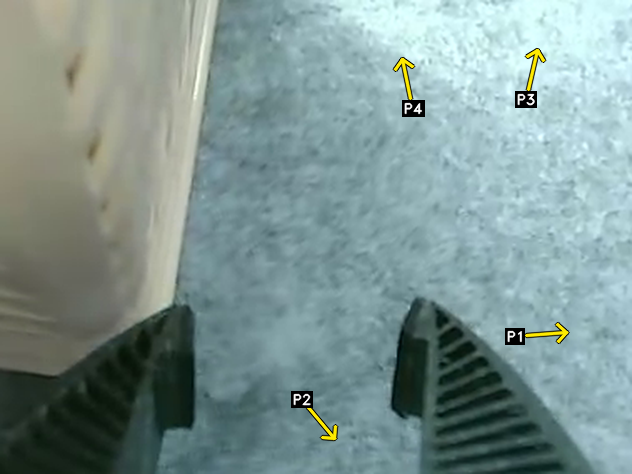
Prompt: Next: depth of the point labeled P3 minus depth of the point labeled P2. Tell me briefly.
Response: My estimate is 3.9 cm.

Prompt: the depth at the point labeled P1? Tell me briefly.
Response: That's 18.4 cm.

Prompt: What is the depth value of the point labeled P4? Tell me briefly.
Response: Close to 20.1 cm.

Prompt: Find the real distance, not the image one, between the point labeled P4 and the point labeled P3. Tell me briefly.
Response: About 3.8 cm apart.

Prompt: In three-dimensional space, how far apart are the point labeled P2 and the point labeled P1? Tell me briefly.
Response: About 6.0 cm, straight-line.

